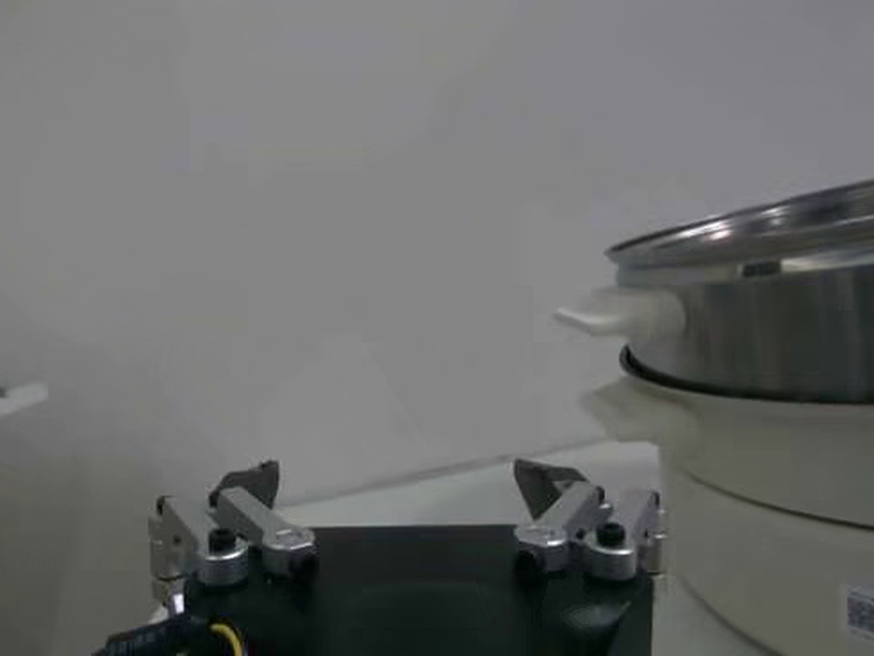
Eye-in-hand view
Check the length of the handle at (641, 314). My estimate is 6.9 cm.
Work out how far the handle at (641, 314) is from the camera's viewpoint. It's 29.5 cm away.
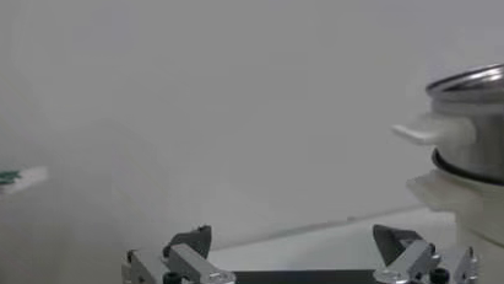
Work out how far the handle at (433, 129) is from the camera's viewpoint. It's 32.7 cm away.
